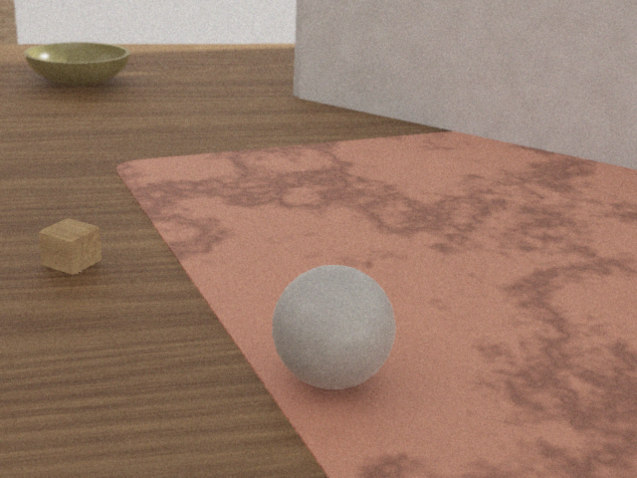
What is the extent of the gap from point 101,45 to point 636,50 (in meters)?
0.421

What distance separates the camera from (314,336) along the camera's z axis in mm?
287

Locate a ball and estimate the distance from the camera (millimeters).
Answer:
(333, 327), 286 millimeters

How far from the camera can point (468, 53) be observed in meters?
0.591

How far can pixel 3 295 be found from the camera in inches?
14.42

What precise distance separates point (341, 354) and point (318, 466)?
3.7cm

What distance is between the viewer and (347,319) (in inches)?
11.30

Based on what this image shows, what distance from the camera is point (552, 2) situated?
0.550 meters

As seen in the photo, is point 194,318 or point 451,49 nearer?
point 194,318

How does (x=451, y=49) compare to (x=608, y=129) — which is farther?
(x=451, y=49)

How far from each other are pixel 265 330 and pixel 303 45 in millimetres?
363

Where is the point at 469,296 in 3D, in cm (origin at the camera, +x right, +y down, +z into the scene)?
(6.5, 2.5, 38.2)

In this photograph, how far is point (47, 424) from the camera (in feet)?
0.939

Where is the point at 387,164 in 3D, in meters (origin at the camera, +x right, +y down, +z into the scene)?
(0.042, -0.045, 0.541)

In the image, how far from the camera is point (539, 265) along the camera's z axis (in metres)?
0.414

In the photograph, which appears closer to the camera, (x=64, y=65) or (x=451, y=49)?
(x=451, y=49)

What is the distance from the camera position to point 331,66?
653mm
